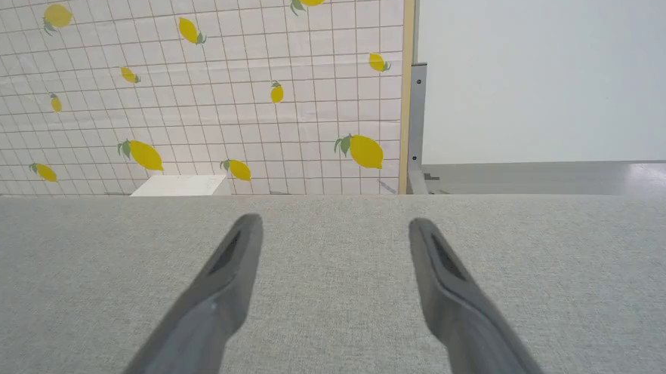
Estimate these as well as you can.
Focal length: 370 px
How far is the spot at pixel (393, 209) from me, looking through this camera? Use a full sentence. From the lens, the spot at pixel (393, 209) is about 39.4 cm away.
What's the z-distance of the spot at pixel (452, 144) from the camera? Use a full sentence. The z-distance from the camera to the spot at pixel (452, 144) is 106.9 cm.
Roughly how much farther back than the spot at pixel (107, 363) is the spot at pixel (349, 108)? Use a full sentence. The depth offset of the spot at pixel (349, 108) relative to the spot at pixel (107, 363) is 63.2 cm.
Ranking the spot at pixel (195, 2) and the spot at pixel (155, 255) by distance from the camera, which comes out farther? Use a full sentence. Between the spot at pixel (155, 255) and the spot at pixel (195, 2), the one that lies farther from the camera is the spot at pixel (195, 2).
Report the point-to-point distance between the spot at pixel (452, 144) and the spot at pixel (393, 209). Reply in plain English. Straight-line distance, the spot at pixel (452, 144) to the spot at pixel (393, 209): 74.4 cm.
Please report the distance between the lens and the spot at pixel (149, 356). Use a full sentence. The camera sees the spot at pixel (149, 356) at a depth of 6.0 cm.
